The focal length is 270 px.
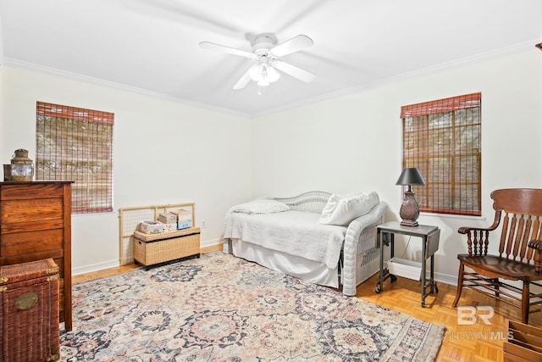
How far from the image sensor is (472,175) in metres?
2.89

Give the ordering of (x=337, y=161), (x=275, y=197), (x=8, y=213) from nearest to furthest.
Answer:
(x=8, y=213) < (x=337, y=161) < (x=275, y=197)

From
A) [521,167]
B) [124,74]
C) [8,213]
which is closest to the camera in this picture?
[8,213]

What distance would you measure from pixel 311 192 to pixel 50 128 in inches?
139

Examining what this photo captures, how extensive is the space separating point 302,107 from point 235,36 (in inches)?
87.1

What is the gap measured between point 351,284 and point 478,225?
1.52 metres

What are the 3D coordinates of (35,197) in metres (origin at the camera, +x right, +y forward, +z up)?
(-1.76, 1.99, -0.13)

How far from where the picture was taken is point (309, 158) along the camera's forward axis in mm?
4375

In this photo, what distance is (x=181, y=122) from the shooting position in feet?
14.0

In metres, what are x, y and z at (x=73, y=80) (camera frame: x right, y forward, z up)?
(-2.42, 3.26, 1.23)

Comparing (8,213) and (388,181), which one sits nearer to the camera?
(8,213)

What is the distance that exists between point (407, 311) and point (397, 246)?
113cm

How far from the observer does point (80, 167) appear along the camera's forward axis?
3332mm

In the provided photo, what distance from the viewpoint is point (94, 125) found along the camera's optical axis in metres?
3.44

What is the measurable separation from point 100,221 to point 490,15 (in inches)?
180

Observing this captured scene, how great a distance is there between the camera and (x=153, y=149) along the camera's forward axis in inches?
155

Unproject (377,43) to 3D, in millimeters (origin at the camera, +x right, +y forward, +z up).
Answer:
(1014, 2537, 1308)

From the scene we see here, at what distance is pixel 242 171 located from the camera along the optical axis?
5.18 metres

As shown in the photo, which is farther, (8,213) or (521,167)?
(521,167)

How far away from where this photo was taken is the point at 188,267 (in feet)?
11.5

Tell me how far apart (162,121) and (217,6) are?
243 centimetres

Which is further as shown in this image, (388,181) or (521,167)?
(388,181)

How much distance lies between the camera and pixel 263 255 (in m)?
3.57
